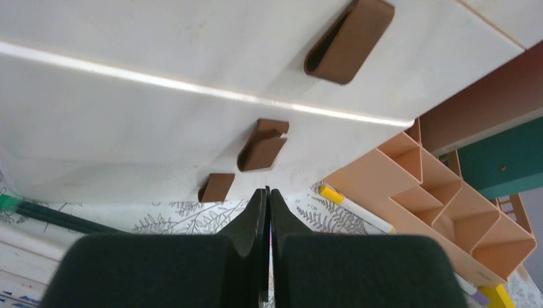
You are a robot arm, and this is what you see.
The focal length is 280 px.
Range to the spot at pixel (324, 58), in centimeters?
11 cm
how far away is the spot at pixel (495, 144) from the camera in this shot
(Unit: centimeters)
40 cm
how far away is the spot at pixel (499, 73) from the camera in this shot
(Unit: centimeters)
34 cm
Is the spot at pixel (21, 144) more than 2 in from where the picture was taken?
yes
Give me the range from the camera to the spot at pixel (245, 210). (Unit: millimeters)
108 mm
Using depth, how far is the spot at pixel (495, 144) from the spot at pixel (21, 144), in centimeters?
52 cm
